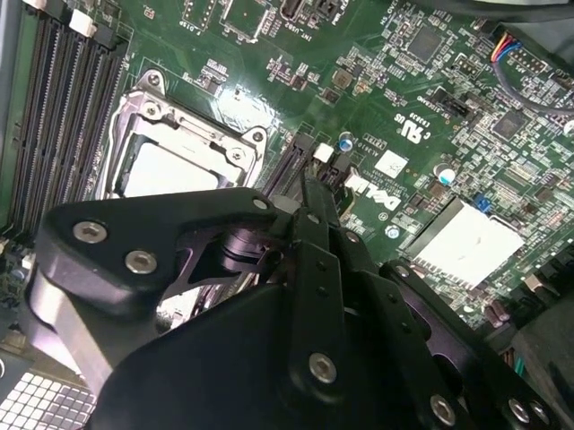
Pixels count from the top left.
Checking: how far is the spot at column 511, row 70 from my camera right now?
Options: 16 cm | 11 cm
16 cm
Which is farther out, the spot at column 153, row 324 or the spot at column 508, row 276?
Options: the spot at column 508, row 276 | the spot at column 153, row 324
the spot at column 508, row 276
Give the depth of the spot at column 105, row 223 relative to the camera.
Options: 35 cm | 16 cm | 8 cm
8 cm
